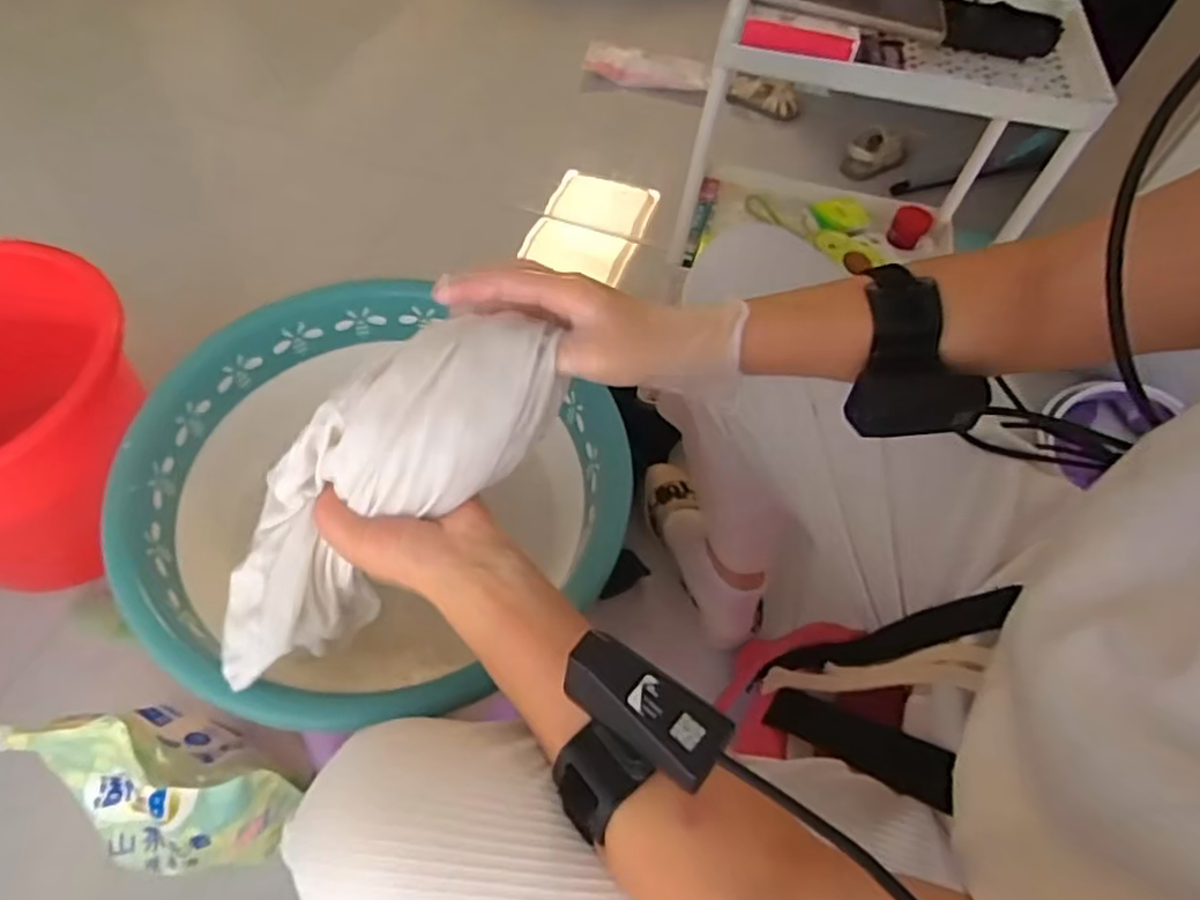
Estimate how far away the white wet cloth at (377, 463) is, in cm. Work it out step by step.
Edge pixels: (555, 328), (223, 676)
True size ≈ 28.0 cm
Size in the image = √((555 - 223)² + (676 - 328)²) = 481 px
Focal length ≈ 720 px
Depth = focal length × true size / size in the image = 720 × 28.0 / 481 = 41.9 cm
